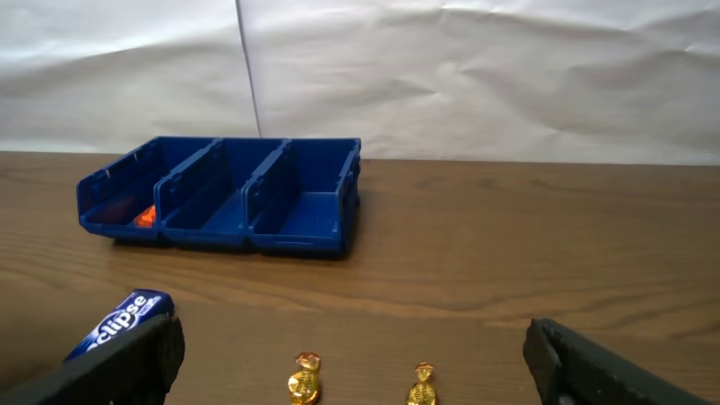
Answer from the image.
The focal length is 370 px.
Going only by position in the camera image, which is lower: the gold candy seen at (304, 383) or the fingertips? In the camera image, the gold candy seen at (304, 383) appears lower than the fingertips.
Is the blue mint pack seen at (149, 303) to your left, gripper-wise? Yes
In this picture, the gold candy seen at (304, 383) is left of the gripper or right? left
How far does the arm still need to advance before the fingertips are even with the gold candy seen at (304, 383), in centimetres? Roughly 9.5 cm.
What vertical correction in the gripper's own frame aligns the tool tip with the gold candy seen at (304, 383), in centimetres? For the arm to point straight at the gold candy seen at (304, 383), its up/down shift in the gripper frame is 15.9 cm down.
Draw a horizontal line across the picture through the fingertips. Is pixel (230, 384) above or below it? In the picture, pixel (230, 384) is below the fingertips.
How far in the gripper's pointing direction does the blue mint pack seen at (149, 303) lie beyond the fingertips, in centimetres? About 16.1 cm, forward only.
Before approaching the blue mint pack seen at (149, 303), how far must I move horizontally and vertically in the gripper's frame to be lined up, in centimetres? The gripper should go 18.3 cm to the left and 14.9 cm down.
